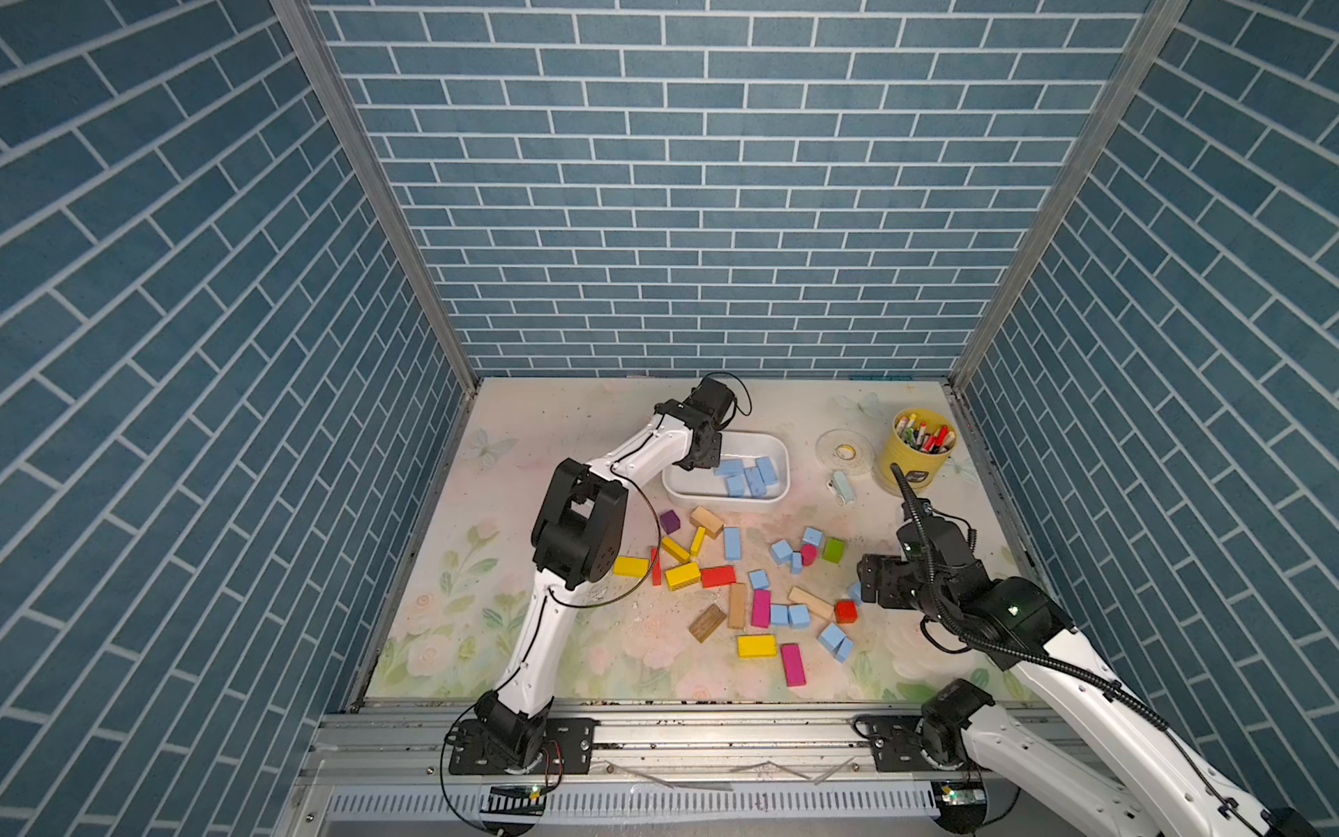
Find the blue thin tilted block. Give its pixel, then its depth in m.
(757, 487), 1.031 m
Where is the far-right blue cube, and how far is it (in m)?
(736, 485), 1.029 m
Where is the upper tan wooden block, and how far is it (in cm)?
(702, 517), 97.7 cm
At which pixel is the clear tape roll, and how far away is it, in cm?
(845, 451), 110.2 cm
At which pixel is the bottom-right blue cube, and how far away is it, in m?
(831, 637), 0.832 m
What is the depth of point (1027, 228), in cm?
97.8
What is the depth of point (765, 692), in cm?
80.5
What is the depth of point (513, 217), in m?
0.95
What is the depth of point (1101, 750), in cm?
46.4
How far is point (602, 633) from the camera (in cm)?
86.2
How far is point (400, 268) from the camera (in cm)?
99.7
